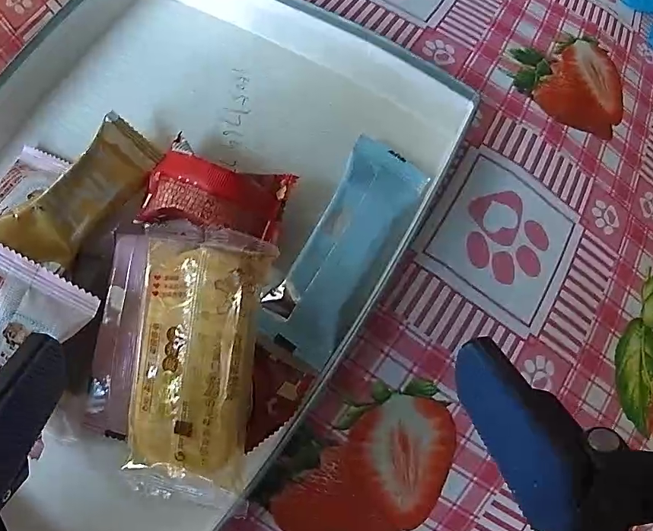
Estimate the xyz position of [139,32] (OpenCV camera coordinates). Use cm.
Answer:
(-10.3, -13.0, 22.5)

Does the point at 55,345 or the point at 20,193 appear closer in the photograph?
the point at 55,345

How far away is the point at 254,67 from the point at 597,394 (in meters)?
0.240

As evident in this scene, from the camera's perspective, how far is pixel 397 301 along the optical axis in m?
0.205

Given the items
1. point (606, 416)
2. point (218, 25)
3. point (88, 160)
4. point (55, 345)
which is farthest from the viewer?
point (218, 25)

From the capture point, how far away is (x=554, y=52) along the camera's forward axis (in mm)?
247

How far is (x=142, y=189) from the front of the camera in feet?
0.621

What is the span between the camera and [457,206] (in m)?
0.217

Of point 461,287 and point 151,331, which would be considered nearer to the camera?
point 151,331

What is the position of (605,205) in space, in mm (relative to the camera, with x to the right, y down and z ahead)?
(154, -27, 224)

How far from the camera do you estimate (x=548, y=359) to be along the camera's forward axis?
7.98 inches

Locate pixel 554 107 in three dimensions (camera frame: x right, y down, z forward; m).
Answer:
(0.133, -0.084, 0.234)

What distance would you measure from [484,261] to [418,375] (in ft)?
0.197

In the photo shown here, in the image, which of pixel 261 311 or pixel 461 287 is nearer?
pixel 261 311

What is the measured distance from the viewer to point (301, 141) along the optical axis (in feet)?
0.702

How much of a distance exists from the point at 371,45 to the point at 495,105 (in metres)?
0.080

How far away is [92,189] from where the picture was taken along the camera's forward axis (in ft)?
0.570

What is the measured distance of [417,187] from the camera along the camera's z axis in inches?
8.00

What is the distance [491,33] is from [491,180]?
0.329ft

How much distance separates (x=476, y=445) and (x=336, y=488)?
0.208ft

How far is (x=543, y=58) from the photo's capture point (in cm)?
24.5

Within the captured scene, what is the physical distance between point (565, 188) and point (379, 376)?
137mm

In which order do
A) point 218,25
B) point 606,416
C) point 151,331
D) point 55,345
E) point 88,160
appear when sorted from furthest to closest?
point 218,25
point 606,416
point 88,160
point 151,331
point 55,345
